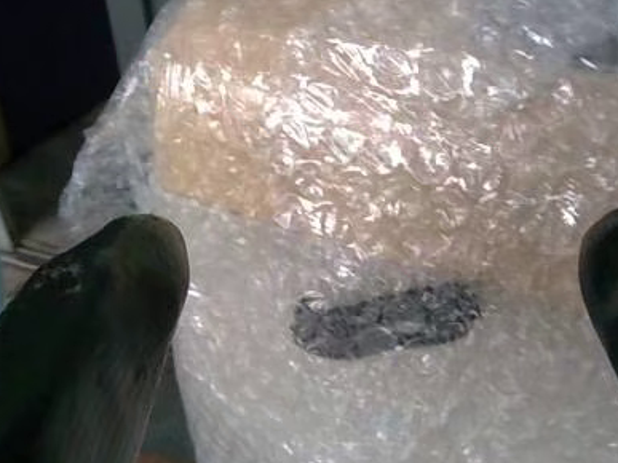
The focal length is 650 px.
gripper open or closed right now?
Open, fingers apart
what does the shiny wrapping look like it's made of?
It looks like clear plastic.
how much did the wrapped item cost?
Can't tell the price of the wrapped item from a photo.
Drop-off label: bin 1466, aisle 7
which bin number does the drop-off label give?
The label says bin 1466.
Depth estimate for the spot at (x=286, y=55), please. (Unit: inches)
roughly 6.2 inches
